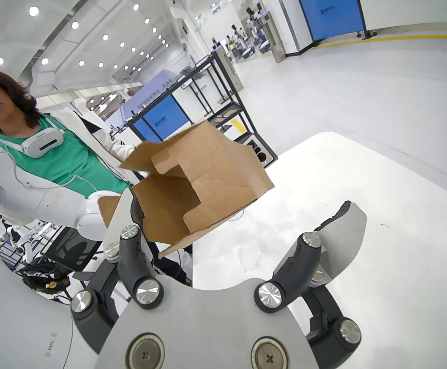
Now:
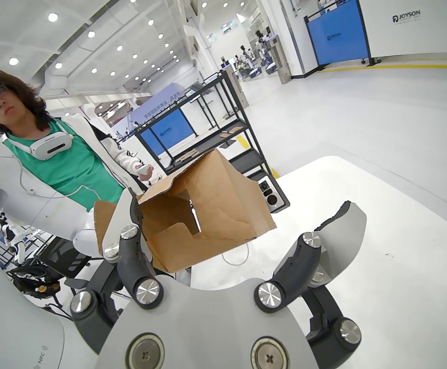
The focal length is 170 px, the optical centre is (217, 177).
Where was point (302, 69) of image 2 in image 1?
[296, 46]
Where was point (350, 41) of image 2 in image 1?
[344, 14]
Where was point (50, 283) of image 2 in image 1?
[59, 279]
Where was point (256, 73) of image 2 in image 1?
[249, 53]
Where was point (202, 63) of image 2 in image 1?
[192, 46]
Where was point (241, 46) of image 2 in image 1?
[232, 26]
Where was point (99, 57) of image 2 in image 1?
[85, 49]
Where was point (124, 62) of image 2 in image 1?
[111, 52]
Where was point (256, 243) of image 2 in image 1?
[254, 224]
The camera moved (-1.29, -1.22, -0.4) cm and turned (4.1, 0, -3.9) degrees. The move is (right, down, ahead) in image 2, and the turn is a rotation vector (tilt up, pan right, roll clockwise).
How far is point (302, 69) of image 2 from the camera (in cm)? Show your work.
Match in image 1: (296, 46)
Lens distortion: too large to triangulate
Estimated depth: about 340.5 cm
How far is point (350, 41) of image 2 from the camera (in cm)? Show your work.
Match in image 1: (344, 14)
Lens distortion: too large to triangulate
Estimated depth: about 242.9 cm
